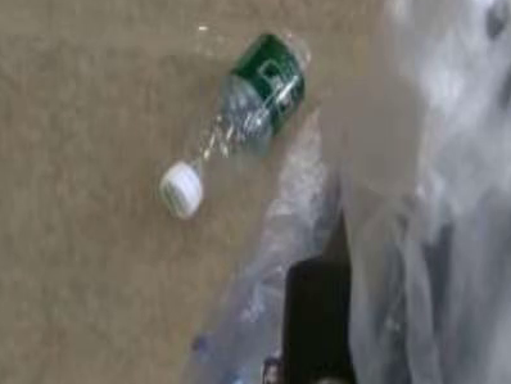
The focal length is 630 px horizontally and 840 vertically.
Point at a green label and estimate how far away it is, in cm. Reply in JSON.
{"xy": [268, 66], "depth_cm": 55.0}
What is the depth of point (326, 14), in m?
0.621
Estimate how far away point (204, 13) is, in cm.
57.0
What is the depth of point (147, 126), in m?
0.519
